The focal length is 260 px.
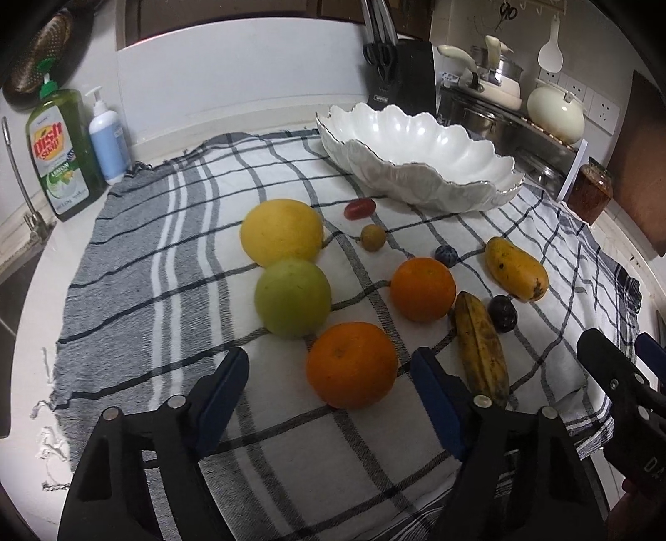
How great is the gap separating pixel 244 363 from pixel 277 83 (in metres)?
0.53

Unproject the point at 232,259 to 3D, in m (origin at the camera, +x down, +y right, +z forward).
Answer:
(-0.020, -0.082, 0.204)

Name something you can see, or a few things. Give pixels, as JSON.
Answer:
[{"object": "green bottle", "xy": [58, 154]}]

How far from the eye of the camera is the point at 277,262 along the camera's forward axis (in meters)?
0.15

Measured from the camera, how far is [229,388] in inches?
3.32

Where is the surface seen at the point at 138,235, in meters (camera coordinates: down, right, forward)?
(-0.051, -0.208, 0.219)

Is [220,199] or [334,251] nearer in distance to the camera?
[334,251]

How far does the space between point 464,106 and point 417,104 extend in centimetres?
14.4

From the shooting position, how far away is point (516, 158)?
0.48 m

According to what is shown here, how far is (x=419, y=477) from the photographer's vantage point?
107mm

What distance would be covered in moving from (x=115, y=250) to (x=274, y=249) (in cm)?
19.7

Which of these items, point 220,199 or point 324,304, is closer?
point 324,304

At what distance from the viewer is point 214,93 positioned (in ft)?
1.14

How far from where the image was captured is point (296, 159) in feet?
1.10

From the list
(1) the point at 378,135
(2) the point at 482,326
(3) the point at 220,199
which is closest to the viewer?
(2) the point at 482,326

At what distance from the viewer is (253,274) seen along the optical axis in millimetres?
195

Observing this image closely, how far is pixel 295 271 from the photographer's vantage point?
144 mm

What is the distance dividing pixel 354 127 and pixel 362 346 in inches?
14.12
